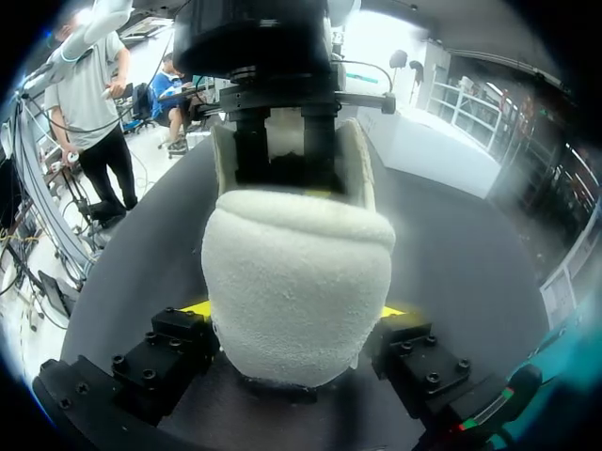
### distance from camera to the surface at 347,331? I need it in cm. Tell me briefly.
That's 6 centimetres.

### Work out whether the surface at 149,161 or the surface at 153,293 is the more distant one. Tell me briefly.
The surface at 149,161 is more distant.

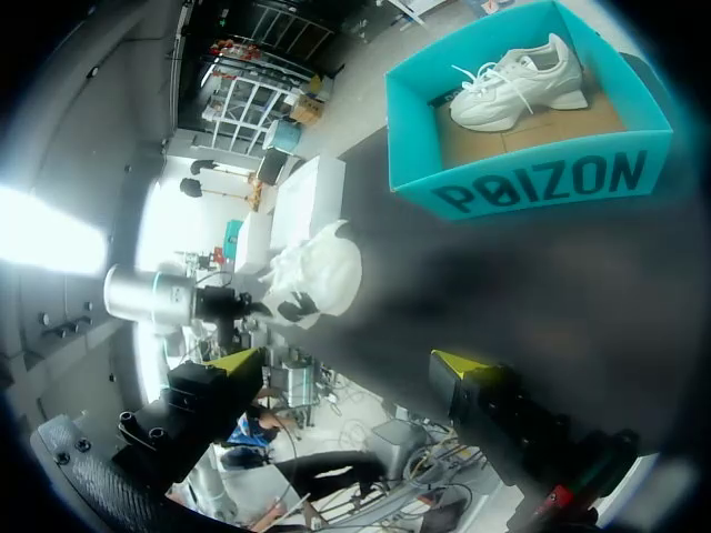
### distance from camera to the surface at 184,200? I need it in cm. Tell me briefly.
That's 369 centimetres.

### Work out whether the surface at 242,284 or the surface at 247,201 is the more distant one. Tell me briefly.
The surface at 247,201 is more distant.

